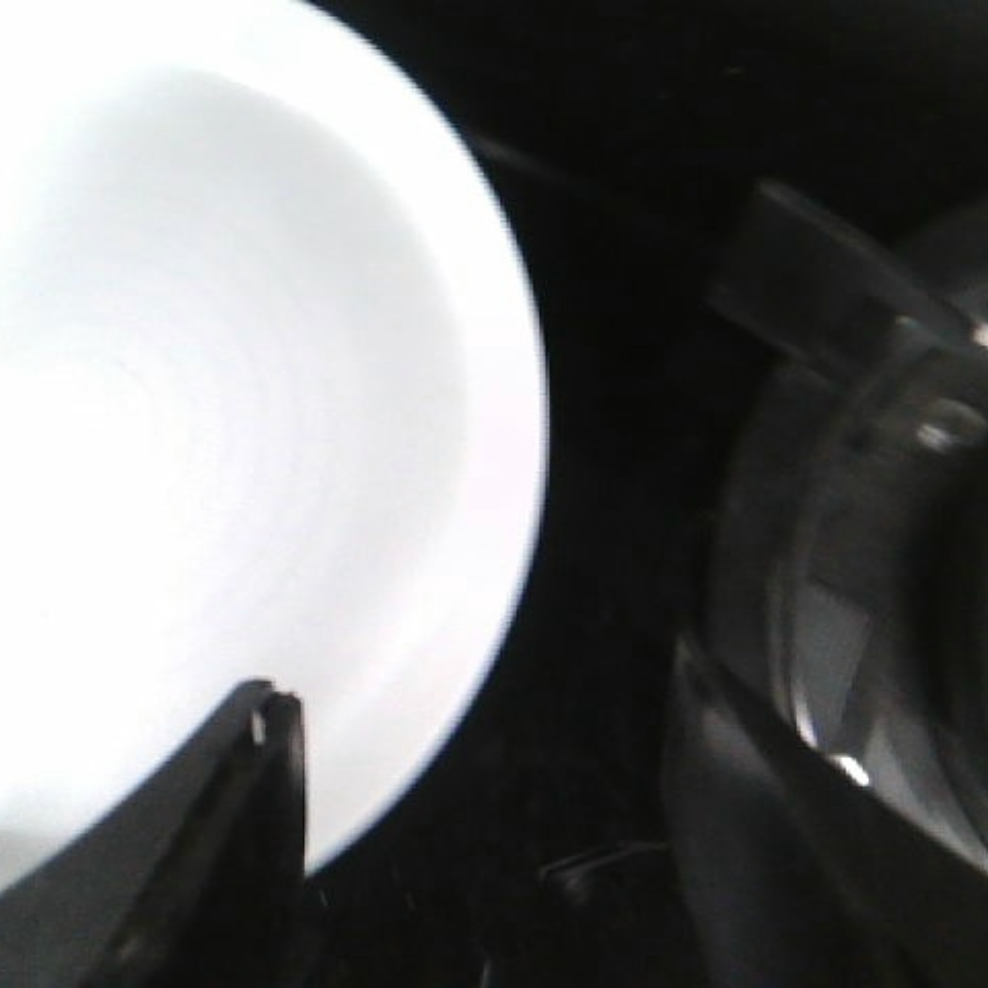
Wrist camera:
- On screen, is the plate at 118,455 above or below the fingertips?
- Above.
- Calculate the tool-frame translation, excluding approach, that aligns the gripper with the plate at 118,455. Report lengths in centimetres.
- 7.4 cm left; 0.1 cm up.
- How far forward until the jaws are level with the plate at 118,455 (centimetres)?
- 9.7 cm.
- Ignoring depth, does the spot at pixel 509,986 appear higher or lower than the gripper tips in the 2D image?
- Lower.
